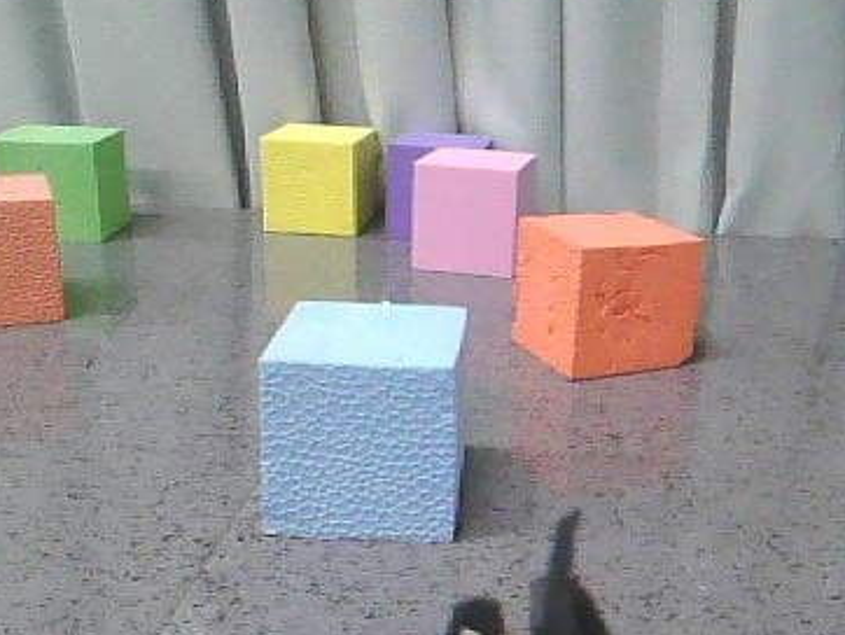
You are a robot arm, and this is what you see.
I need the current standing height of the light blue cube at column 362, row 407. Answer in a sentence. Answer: It stands 0.059 m high.
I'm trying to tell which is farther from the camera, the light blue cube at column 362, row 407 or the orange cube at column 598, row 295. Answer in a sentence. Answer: The orange cube, it's more distant.
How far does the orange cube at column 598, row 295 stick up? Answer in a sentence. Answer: Its top is 0.060 m up.
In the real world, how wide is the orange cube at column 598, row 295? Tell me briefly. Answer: 0.084 m wide.
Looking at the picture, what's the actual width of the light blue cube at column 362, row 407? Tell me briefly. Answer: About 0.061 m.
